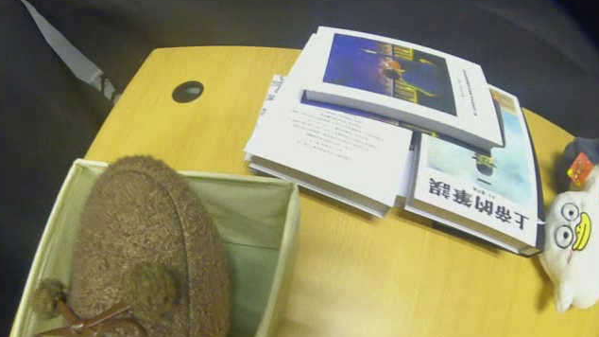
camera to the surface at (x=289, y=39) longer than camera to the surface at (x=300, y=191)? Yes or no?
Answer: Yes.
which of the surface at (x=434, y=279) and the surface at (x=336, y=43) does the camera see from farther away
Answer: surface at (x=336, y=43)
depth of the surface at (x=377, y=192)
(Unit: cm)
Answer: 31
